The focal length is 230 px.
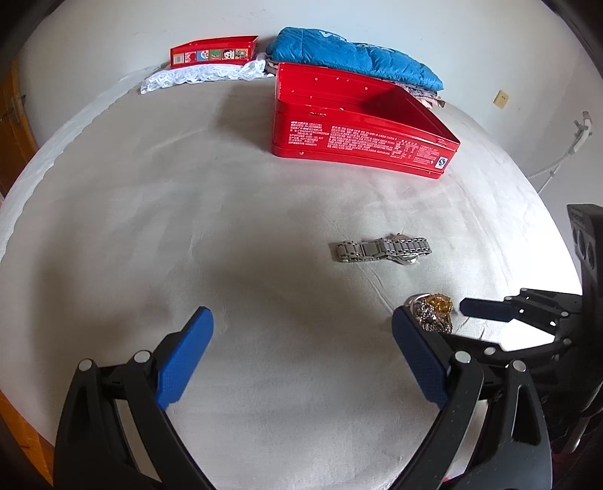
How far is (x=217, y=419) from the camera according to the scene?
109mm

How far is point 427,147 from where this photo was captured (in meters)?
0.242

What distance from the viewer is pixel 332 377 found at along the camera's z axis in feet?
0.446

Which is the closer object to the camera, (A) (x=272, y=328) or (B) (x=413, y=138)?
(A) (x=272, y=328)

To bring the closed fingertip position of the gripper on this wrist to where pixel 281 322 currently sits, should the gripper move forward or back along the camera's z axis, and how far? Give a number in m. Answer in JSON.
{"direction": "forward", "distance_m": 0.021}

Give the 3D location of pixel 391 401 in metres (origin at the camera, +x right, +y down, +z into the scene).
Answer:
(0.062, 0.108, 0.129)

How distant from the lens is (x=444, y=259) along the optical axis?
207 mm

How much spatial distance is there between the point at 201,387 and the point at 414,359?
0.125 m

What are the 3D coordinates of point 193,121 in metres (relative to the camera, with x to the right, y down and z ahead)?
(-0.163, -0.189, 0.280)

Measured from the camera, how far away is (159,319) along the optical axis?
0.136 metres

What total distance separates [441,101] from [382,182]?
53.3cm

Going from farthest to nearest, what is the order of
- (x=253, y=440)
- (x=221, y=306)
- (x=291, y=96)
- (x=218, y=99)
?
(x=291, y=96) > (x=218, y=99) > (x=221, y=306) > (x=253, y=440)

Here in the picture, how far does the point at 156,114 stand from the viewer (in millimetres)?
291

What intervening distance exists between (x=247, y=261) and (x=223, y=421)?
0.118 metres

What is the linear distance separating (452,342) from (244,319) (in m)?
0.144

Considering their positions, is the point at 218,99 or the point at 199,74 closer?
the point at 218,99

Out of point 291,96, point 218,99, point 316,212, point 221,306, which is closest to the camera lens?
point 221,306

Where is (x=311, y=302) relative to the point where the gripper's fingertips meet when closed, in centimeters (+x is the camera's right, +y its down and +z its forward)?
(0.6, 0.4, 3.3)

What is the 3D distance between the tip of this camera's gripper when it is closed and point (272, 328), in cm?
3.3

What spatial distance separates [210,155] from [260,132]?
0.077 m

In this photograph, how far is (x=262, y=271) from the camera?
0.559ft

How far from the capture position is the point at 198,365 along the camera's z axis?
0.413 ft

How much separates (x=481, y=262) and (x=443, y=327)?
11.5 cm

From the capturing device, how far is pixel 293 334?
14.8 cm

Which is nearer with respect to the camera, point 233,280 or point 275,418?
point 275,418

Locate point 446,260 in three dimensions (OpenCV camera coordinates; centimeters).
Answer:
(14.8, 1.2, 20.6)

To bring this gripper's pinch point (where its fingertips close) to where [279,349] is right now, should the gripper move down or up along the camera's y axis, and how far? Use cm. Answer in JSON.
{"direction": "down", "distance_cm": 3.2}
